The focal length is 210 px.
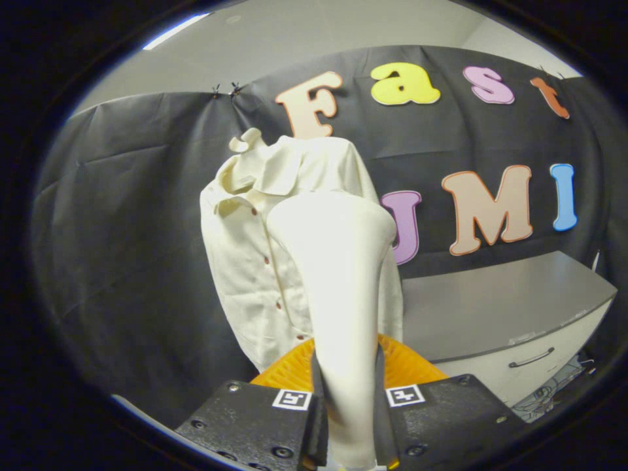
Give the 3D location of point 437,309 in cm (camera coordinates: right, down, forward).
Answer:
(24.1, 17.2, 34.3)

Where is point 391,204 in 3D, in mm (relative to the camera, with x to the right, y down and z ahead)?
(240, -114, 624)

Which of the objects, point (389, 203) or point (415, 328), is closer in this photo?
point (415, 328)

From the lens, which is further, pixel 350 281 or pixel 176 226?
pixel 176 226

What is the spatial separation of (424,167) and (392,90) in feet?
1.125

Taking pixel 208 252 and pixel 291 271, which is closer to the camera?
pixel 291 271

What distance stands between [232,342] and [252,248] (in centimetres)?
44.2

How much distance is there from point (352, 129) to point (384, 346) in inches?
27.46

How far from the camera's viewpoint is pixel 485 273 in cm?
40.8

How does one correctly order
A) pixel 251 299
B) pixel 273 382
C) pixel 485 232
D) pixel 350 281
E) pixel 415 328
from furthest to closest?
pixel 485 232
pixel 251 299
pixel 415 328
pixel 350 281
pixel 273 382

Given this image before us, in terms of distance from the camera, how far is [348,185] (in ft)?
1.055

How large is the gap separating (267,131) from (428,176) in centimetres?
63.1

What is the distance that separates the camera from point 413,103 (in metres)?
0.498

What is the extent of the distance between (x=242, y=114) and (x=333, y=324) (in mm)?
993

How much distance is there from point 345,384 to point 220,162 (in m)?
0.816

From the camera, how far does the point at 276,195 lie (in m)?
0.354

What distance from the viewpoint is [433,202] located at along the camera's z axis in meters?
0.567

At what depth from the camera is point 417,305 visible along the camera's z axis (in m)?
0.380

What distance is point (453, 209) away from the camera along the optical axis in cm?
54.4

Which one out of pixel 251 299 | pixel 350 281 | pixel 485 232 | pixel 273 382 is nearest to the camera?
pixel 273 382

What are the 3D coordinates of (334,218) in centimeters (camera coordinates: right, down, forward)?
(1.2, -1.1, 12.1)

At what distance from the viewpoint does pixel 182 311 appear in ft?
1.754

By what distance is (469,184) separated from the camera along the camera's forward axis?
499 millimetres
